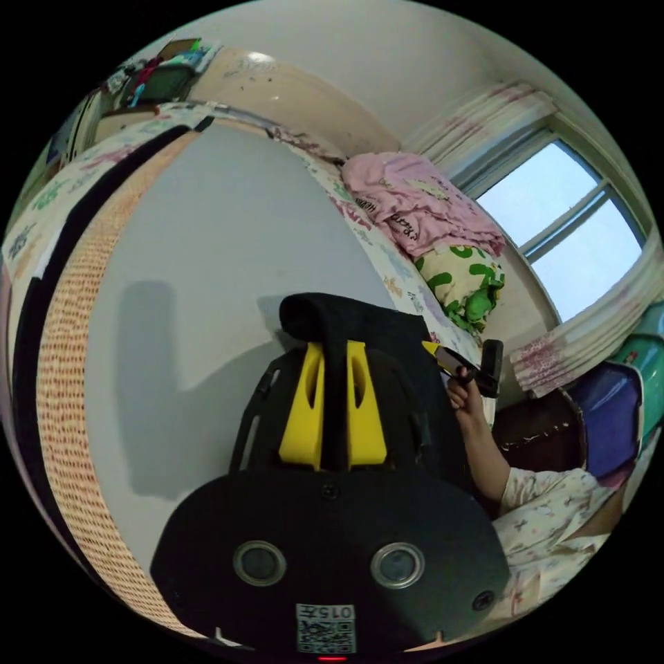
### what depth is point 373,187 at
Close to 1119 millimetres.

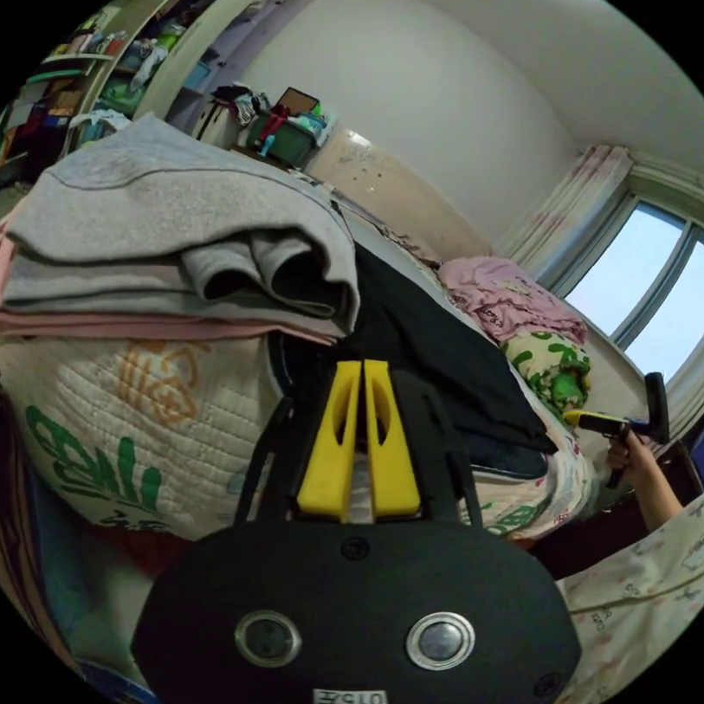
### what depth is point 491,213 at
Close to 3043 millimetres.

